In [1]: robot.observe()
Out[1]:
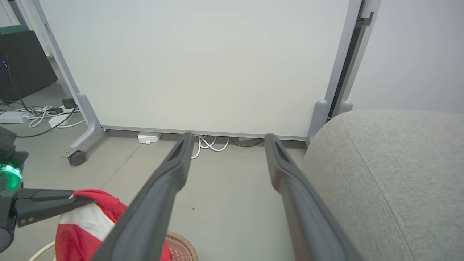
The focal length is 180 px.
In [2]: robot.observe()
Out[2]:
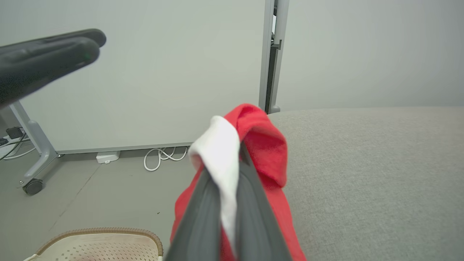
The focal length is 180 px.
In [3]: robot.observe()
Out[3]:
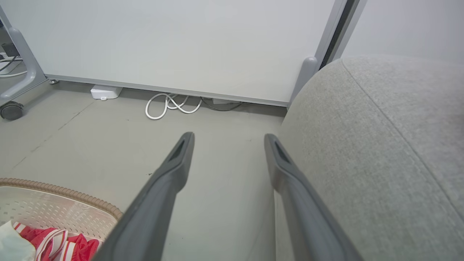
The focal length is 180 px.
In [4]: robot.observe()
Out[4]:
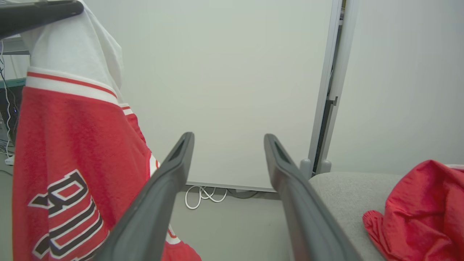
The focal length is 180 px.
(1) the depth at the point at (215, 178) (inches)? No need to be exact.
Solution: 32 in
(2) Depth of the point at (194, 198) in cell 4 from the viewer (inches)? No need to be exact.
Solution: 34 in
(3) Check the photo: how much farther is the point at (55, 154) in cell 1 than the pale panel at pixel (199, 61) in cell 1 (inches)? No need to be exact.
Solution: 7 in
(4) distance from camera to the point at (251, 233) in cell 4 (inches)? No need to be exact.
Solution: 27 in
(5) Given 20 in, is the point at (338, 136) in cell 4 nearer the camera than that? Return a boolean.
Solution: false
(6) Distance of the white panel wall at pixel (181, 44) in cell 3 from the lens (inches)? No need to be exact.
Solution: 21 in
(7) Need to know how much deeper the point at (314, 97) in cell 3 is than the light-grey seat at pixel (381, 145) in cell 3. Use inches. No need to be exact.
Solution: 4 in
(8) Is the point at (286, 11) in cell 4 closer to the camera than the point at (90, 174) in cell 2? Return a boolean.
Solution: true
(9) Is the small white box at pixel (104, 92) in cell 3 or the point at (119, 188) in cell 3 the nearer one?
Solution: the point at (119, 188) in cell 3
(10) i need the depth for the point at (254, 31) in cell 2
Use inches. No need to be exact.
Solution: 24 in
